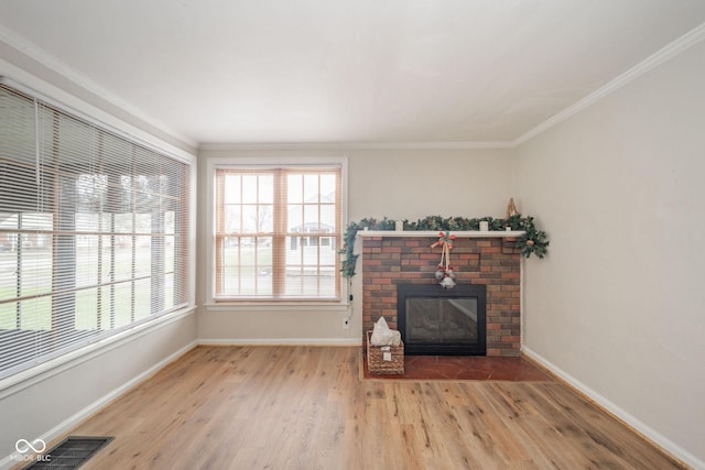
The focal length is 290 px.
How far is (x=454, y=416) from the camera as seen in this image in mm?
2285

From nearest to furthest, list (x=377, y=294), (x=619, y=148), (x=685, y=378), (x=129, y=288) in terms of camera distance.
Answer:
(x=685, y=378) → (x=619, y=148) → (x=129, y=288) → (x=377, y=294)

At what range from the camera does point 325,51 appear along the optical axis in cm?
186

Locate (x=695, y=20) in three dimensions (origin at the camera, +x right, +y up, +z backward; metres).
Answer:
(1.92, 1.20, -1.63)

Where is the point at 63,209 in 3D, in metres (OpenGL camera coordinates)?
(-2.07, 0.18, -2.09)

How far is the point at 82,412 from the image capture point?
221 cm

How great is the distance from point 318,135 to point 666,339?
343cm

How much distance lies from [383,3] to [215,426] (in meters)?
2.93

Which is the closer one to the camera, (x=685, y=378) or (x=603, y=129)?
(x=685, y=378)

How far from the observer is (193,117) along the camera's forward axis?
2924 millimetres

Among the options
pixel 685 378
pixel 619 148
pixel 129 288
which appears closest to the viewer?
pixel 685 378

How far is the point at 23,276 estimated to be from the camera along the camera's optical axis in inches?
72.4

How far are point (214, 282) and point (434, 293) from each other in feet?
9.14

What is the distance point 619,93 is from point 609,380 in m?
2.25

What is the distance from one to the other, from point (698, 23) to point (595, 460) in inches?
105

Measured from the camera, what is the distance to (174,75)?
216cm

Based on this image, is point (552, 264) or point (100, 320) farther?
point (552, 264)

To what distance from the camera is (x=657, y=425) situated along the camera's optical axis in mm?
1969

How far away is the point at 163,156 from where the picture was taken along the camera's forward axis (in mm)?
3184

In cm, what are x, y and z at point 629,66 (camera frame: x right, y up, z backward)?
(194, 118, -205)

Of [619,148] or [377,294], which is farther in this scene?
[377,294]

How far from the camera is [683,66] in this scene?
1.82m

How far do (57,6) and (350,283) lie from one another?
324cm
